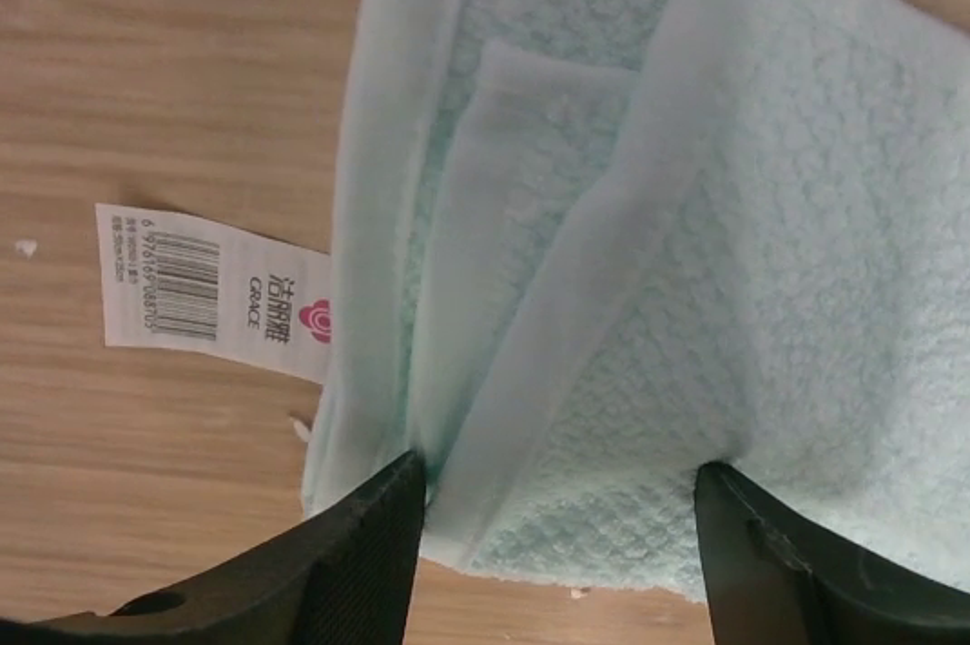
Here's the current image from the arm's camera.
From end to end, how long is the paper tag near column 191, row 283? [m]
0.043 meters
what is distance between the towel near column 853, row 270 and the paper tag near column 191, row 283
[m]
0.121 meters
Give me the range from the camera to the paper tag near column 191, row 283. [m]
0.134 meters
